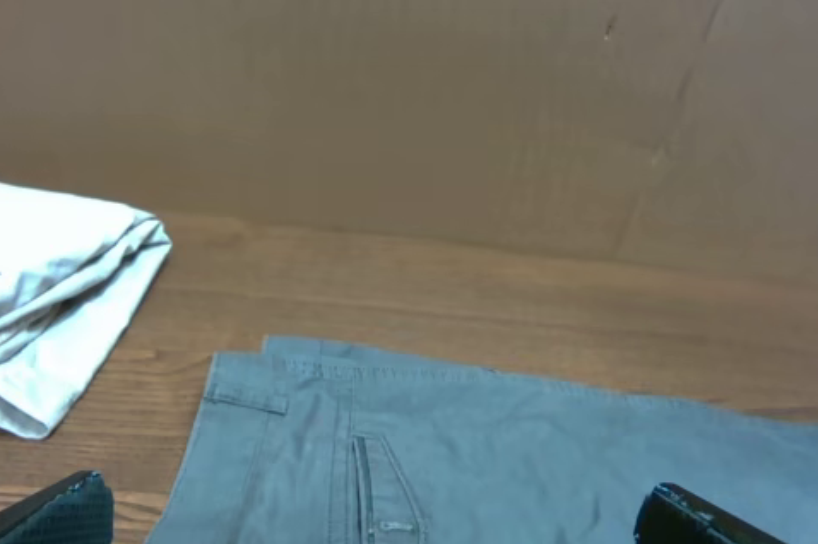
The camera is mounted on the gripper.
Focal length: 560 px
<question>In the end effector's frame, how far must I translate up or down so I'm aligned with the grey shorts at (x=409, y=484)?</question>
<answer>0.156m down</answer>
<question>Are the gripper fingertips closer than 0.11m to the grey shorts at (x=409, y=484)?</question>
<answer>no</answer>
